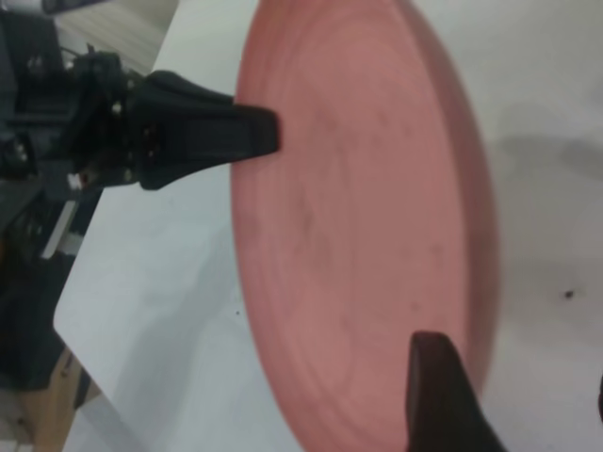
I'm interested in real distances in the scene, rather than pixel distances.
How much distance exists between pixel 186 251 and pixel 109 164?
1.009ft

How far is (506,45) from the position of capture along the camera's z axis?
39.1 cm

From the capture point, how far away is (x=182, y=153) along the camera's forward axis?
1.058 ft

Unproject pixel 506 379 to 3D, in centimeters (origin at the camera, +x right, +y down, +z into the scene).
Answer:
(11.6, 8.3, 32.1)

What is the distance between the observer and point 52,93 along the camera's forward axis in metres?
0.291

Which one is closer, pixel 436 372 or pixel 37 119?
pixel 436 372

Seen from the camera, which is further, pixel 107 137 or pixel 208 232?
pixel 208 232

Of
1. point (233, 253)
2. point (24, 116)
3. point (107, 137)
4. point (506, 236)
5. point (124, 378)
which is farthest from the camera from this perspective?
point (124, 378)

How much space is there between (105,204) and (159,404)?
358 millimetres

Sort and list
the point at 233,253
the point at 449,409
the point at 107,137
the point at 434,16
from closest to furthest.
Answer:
the point at 449,409 < the point at 107,137 < the point at 434,16 < the point at 233,253

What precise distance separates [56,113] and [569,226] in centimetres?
28.0

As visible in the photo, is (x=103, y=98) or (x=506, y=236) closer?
(x=103, y=98)

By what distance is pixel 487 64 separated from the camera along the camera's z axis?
0.398 metres

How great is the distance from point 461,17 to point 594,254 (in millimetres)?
213

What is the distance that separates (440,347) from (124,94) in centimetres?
24.9

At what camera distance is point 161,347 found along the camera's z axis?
59.1cm

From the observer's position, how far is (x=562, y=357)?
0.994ft

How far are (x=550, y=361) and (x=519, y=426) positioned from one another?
38 millimetres

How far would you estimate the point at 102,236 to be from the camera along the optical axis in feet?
2.601

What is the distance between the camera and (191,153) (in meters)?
0.322

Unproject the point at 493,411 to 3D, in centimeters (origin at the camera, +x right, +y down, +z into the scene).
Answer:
(10.9, 10.1, 32.0)

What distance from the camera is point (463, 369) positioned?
107 mm

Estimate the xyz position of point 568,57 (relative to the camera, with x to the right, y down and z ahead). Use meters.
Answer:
(0.166, -0.106, 0.354)
